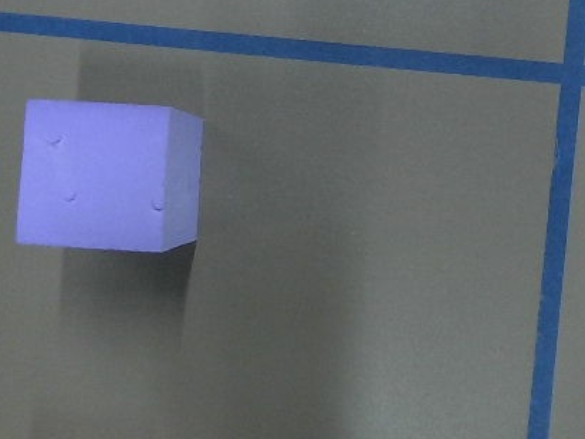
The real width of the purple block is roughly 0.08 m.
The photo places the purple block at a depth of 0.27 m.
